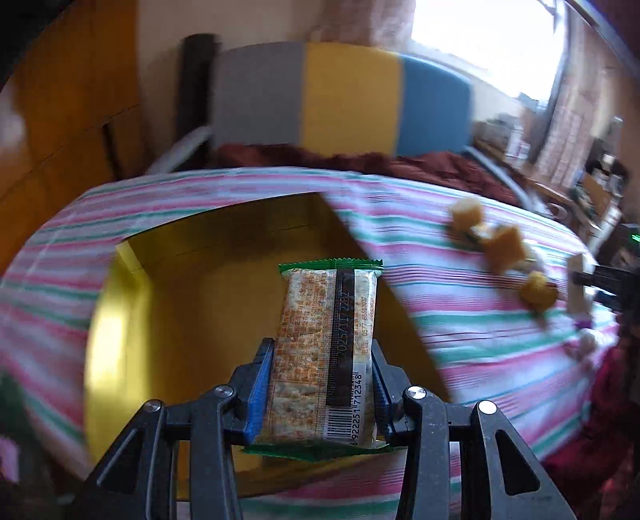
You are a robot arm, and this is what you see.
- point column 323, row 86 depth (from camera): 72.8 cm
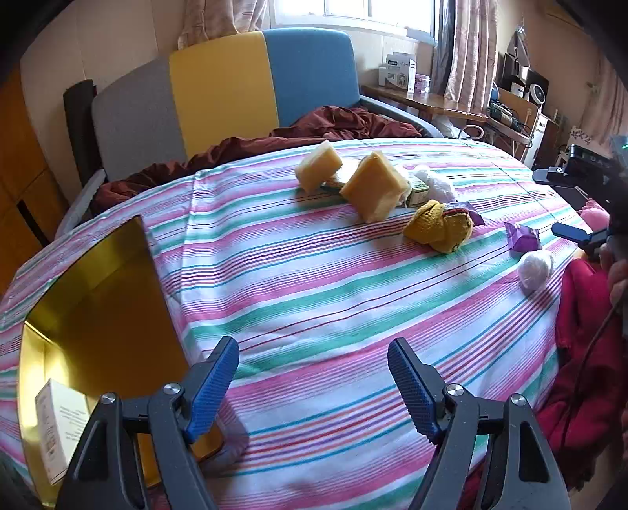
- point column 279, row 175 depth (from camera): 37.0 cm
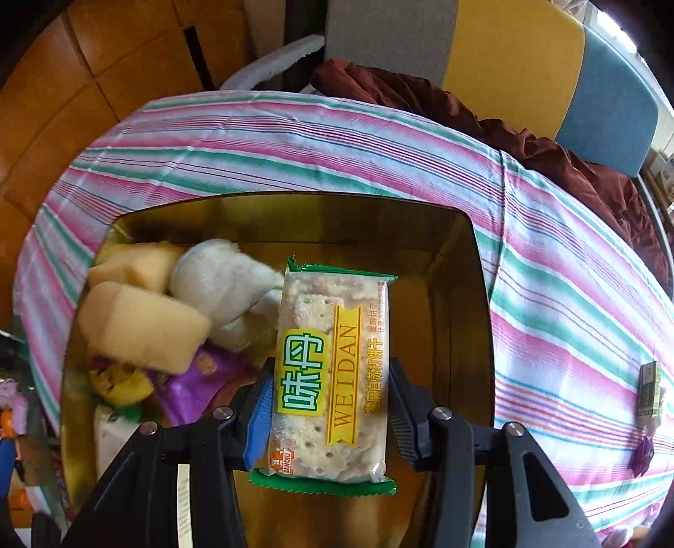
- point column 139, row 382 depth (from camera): 11.3 cm
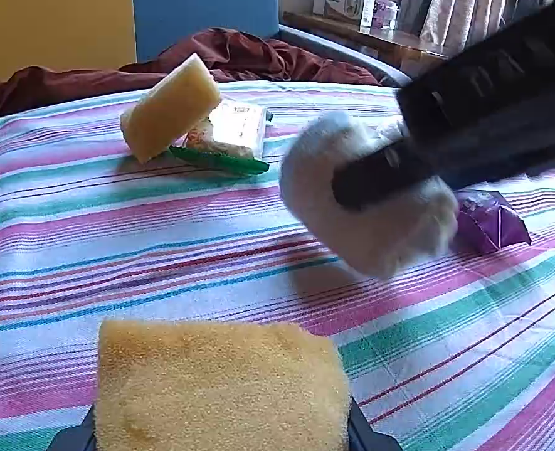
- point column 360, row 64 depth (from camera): 72.9 cm
